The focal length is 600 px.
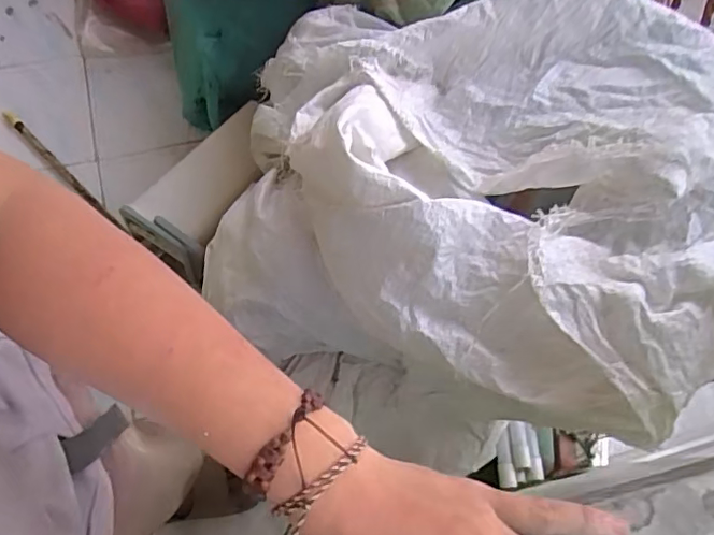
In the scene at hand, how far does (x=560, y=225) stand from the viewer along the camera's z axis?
62.8 cm

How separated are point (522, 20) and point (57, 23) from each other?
1.24 m

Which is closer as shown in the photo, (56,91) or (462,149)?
(462,149)

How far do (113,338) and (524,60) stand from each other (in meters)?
0.72

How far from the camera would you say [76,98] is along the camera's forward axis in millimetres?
1444

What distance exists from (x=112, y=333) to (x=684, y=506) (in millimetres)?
290

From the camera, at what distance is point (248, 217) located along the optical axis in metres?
0.79

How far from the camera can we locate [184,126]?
136.7 cm

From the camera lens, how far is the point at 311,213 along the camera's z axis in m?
0.72

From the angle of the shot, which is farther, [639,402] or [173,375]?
[639,402]

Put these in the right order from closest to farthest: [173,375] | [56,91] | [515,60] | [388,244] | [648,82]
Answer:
[173,375], [388,244], [648,82], [515,60], [56,91]

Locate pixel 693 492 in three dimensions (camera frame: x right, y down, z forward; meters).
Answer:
(0.166, 0.113, 0.320)

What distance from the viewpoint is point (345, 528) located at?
264mm

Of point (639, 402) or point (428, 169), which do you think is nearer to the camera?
point (639, 402)

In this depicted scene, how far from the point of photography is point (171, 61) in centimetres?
137.7

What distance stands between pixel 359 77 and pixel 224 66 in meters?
0.56

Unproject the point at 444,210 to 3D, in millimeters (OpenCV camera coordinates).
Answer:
(85, -57, 609)

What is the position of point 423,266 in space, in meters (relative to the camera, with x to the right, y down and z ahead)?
(0.065, -0.001, 0.618)

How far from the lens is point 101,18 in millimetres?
1468

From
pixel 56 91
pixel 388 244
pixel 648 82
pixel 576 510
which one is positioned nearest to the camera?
pixel 576 510

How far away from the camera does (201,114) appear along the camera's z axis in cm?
131.9

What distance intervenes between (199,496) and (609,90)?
93.7cm

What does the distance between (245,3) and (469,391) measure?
1006mm
